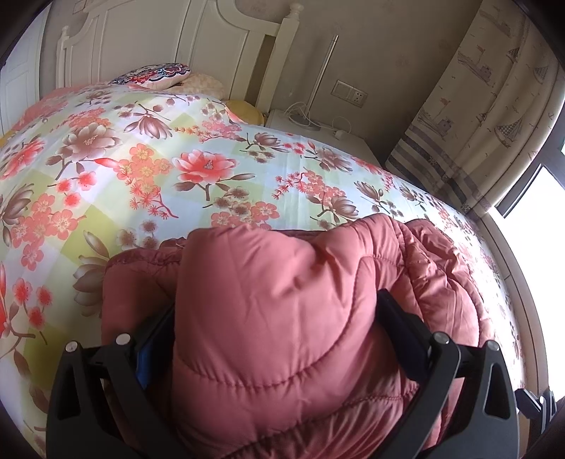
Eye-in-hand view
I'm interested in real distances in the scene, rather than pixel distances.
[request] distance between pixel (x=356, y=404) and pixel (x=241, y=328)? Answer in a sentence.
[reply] distance from pixel (x=356, y=404) to pixel (x=241, y=328) is roughly 7.2 cm
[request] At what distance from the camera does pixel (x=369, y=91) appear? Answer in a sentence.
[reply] The camera depth at pixel (x=369, y=91) is 88.3 cm.
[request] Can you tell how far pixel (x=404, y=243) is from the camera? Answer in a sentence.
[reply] In camera coordinates, pixel (x=404, y=243) has a depth of 13.0 cm.
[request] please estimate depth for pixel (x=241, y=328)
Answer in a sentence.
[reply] As far as I can tell, pixel (x=241, y=328) is 7.6 cm from the camera.
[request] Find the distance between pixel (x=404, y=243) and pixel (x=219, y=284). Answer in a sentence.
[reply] Pixel (x=404, y=243) and pixel (x=219, y=284) sit about 11.7 cm from each other.
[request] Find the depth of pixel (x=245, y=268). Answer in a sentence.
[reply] Seen from the camera, pixel (x=245, y=268) lies at a depth of 8.3 cm.
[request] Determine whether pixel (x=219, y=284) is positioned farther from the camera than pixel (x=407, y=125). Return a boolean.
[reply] false
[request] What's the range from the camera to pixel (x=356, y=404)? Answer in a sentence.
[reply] In this image, the depth of pixel (x=356, y=404) is roughly 7.9 cm.
